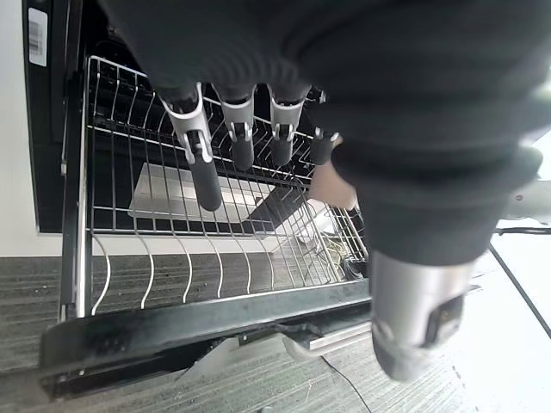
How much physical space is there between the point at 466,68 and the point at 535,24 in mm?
11

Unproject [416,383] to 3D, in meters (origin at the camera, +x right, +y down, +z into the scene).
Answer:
(0.536, 0.638, 1.046)

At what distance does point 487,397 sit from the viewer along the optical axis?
1273mm

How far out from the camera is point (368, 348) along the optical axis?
3.301ft

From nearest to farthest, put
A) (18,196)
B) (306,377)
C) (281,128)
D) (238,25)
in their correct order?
1. (238,25)
2. (281,128)
3. (18,196)
4. (306,377)

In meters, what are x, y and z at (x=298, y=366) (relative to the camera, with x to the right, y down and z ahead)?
(0.057, 0.440, 0.805)

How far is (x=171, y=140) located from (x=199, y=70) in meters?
0.385

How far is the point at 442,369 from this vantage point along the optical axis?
1.187 meters

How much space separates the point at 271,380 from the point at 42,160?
2.336 feet

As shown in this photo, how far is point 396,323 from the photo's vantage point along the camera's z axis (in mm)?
78

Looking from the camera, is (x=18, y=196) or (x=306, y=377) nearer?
(x=18, y=196)

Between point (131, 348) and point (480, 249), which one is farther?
point (131, 348)

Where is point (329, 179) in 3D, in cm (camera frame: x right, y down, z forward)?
(8.0, -6.6, 42.8)

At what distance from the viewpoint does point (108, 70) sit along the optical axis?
1.052 ft

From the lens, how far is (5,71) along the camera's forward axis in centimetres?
28.9

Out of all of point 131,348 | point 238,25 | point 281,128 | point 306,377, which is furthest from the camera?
point 306,377

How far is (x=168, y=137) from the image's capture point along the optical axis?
1.363 feet

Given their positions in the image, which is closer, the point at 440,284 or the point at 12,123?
the point at 440,284

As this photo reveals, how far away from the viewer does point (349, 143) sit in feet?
0.211

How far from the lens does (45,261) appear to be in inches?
23.41

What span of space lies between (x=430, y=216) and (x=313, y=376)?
0.897 m

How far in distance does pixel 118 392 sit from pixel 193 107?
665 millimetres

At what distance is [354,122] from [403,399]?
120.0 centimetres
